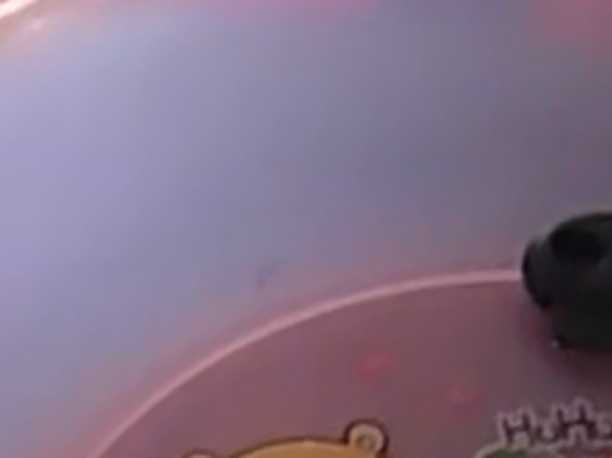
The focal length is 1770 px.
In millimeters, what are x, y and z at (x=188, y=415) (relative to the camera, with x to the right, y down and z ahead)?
(-13, 21, 203)

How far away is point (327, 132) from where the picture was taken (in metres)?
0.220

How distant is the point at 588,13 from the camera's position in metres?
0.216

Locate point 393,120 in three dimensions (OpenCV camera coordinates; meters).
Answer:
(0.011, -0.013, 0.220)

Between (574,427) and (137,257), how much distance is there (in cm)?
5.5

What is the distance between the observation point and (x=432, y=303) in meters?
0.216

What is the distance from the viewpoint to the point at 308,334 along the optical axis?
0.212 metres

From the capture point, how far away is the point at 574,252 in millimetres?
212

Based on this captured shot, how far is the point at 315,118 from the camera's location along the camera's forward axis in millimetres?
220

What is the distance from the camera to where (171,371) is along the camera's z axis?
0.207 m

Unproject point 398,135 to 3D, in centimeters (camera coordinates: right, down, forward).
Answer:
(1.1, -1.2, 22.0)

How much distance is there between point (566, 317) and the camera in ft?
0.687

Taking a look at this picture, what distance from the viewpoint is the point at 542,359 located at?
21.0 cm

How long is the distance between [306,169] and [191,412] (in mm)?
35
